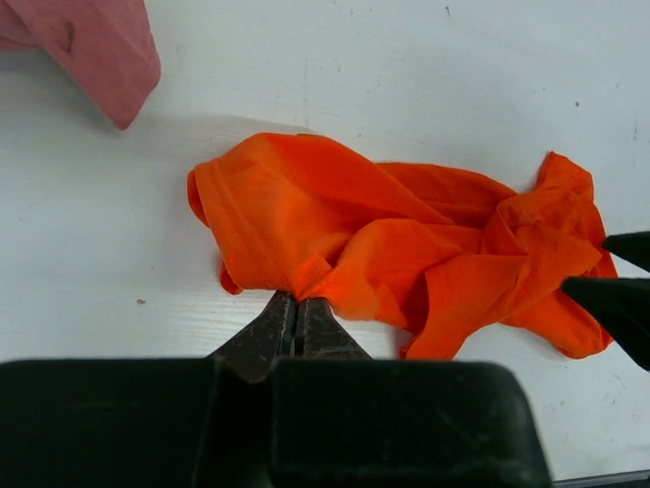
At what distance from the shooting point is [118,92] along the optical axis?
269 mm

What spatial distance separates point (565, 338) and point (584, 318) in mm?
32

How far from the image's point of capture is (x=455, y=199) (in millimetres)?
421

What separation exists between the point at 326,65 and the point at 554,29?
0.291 meters

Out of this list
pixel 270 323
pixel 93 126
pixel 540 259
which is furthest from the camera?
pixel 540 259

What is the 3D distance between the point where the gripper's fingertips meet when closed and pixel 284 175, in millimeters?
177

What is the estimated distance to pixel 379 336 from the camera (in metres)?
0.411

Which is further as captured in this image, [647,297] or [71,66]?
[647,297]

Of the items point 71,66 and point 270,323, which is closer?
point 270,323

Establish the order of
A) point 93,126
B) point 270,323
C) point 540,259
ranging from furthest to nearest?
point 540,259, point 93,126, point 270,323

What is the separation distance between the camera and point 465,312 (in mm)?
390

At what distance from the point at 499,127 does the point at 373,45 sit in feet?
0.561

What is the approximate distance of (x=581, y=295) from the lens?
0.986 feet

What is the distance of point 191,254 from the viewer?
341 mm

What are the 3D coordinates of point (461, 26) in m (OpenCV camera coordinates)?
(0.151, -0.230, 0.412)

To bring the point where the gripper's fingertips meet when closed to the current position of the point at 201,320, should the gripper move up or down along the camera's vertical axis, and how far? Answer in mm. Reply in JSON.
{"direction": "down", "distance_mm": 47}

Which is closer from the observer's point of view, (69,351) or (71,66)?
(71,66)

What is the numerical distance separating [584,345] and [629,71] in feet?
1.147

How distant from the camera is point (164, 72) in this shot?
1.053 feet

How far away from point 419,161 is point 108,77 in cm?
28.6

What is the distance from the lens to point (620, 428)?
560mm

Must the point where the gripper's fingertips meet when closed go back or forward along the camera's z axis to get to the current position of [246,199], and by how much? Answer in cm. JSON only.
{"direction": "forward", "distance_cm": 5.7}

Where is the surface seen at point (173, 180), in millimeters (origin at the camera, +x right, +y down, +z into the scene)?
(-120, -56, 331)

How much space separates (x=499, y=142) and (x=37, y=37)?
16.61 inches

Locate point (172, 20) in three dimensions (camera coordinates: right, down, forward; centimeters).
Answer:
(-11.7, -18.3, 31.9)

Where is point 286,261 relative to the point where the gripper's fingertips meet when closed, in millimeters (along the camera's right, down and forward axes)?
(-6, -11, 5)

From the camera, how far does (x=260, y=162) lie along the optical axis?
290 millimetres
